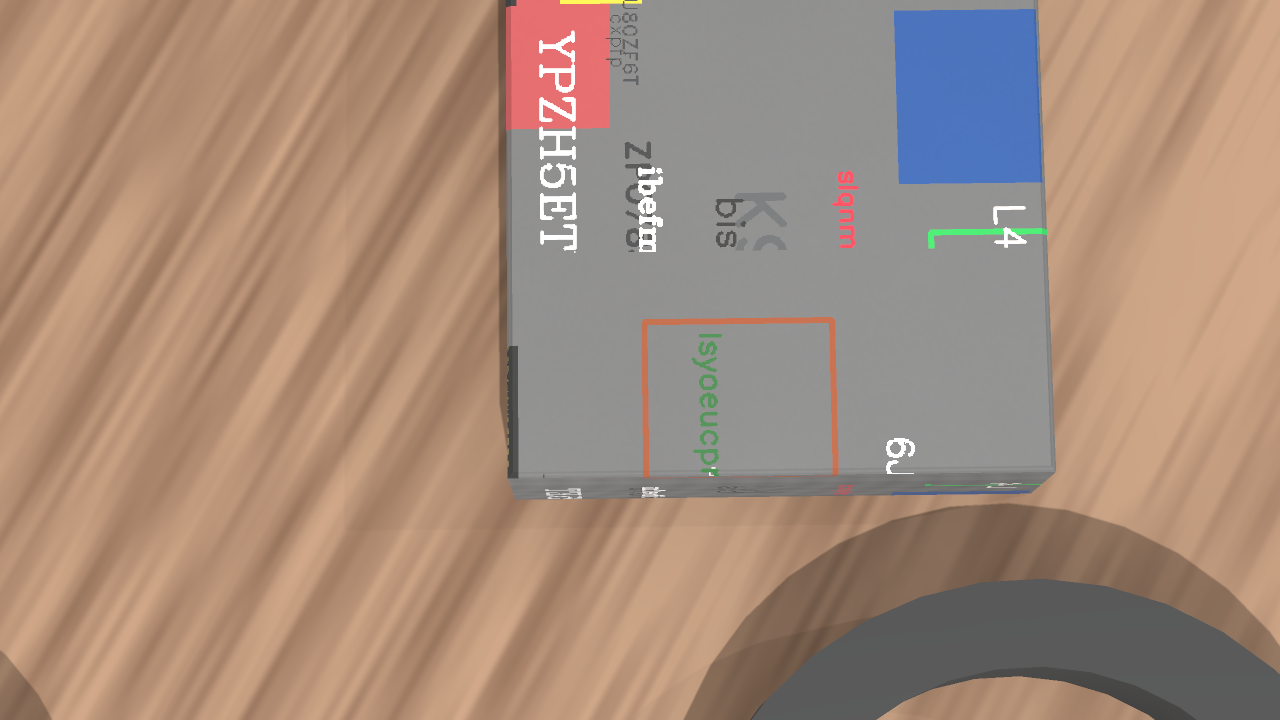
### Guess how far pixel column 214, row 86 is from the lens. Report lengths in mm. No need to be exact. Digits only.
420

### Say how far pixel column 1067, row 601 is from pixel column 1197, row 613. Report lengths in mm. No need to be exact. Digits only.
33

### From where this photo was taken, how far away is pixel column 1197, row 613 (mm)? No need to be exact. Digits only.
406

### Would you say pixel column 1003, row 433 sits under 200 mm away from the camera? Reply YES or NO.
NO

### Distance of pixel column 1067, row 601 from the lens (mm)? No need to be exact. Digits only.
383

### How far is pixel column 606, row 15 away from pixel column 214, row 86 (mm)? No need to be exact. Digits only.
66

